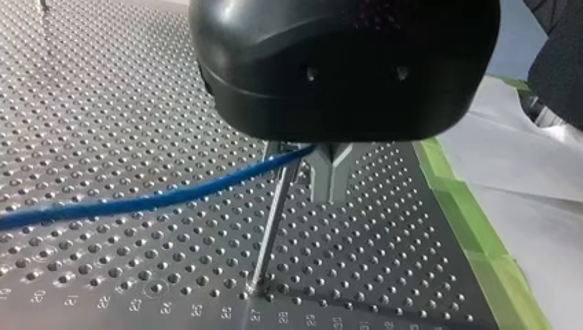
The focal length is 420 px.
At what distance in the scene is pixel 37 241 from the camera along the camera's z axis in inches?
11.92

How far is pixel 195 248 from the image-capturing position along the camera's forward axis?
1.081 feet

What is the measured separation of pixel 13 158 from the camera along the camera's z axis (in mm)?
362

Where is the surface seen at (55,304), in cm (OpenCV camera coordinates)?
(-15.2, 8.0, 26.6)

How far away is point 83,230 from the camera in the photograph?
1.040 feet

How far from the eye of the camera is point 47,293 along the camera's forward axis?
10.63 inches

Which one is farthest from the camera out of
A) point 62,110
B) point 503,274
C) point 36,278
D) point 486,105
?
point 486,105

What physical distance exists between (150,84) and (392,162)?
31.2 cm

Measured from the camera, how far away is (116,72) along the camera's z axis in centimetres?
52.4

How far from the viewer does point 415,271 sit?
36.0 cm

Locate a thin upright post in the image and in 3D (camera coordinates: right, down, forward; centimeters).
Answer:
(271, 234), at (-1.6, 3.7, 27.7)

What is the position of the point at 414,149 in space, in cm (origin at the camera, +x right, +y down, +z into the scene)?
(15.2, -3.7, 53.7)

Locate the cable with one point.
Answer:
(143,202)

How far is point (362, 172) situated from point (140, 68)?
32.0cm

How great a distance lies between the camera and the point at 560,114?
0.77 m

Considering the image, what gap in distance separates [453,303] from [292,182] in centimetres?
17.2

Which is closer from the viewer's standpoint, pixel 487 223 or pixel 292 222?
pixel 292 222

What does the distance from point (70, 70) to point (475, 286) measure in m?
0.50

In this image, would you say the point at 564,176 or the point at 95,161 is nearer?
the point at 95,161
